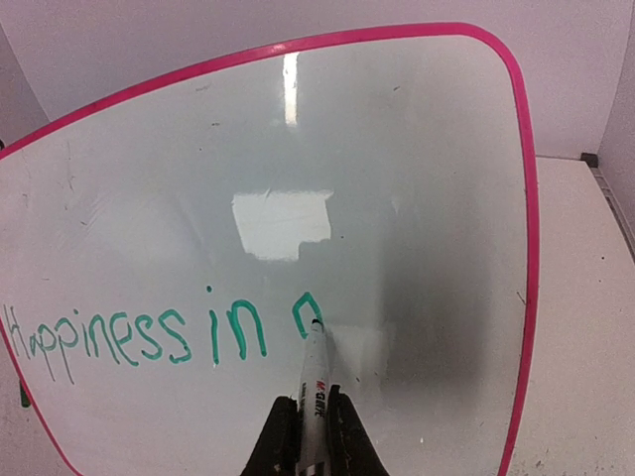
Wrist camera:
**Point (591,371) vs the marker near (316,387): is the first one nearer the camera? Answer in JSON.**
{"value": false}

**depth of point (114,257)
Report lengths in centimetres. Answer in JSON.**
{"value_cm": 15.8}

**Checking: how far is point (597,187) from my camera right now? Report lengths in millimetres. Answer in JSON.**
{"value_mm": 357}

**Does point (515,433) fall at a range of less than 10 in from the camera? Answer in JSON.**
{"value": true}

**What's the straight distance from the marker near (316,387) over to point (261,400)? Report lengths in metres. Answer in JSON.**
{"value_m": 0.085}

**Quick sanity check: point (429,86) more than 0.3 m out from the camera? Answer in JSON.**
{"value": false}

